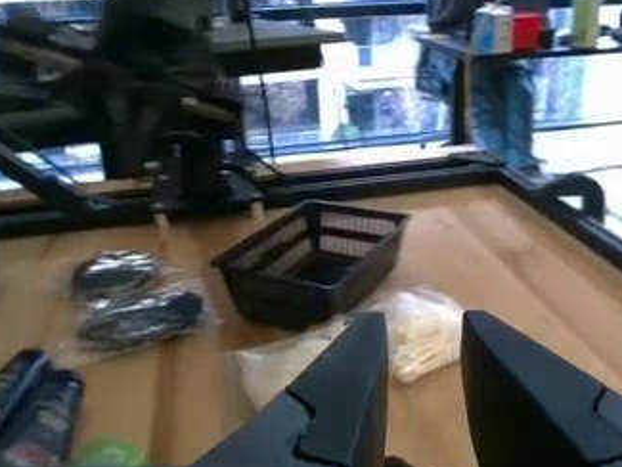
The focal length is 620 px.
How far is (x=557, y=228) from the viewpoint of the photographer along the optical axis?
2.087 ft

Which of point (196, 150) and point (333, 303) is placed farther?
point (196, 150)

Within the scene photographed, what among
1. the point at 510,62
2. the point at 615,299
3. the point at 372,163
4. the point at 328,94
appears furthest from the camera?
the point at 328,94

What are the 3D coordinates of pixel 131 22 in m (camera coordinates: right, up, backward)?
(-0.127, 0.151, -0.456)

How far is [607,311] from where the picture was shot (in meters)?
0.483

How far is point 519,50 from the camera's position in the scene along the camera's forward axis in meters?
2.211

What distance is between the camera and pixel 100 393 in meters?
0.439

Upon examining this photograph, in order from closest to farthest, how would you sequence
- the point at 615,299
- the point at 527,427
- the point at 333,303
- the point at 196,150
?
the point at 527,427
the point at 333,303
the point at 615,299
the point at 196,150

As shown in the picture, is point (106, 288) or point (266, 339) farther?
point (106, 288)

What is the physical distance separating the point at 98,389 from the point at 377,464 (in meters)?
0.398

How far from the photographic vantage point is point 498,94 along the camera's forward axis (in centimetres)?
268.8

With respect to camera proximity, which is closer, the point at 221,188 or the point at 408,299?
the point at 408,299

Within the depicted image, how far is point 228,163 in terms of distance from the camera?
2.444 ft

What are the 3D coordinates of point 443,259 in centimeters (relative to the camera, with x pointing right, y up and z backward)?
(12.7, -2.5, -58.8)

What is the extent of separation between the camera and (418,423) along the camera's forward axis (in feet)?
1.255

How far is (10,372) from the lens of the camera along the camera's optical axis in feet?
1.381

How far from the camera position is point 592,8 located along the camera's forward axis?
2.267 m

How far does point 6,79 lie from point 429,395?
0.374 m

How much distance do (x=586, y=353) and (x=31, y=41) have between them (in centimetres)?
44.5

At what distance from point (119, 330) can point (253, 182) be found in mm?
301

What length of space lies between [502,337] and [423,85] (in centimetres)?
319.4

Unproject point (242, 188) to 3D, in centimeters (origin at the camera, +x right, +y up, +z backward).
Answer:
(-7.9, 5.3, -74.6)

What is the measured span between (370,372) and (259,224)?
62.7 centimetres
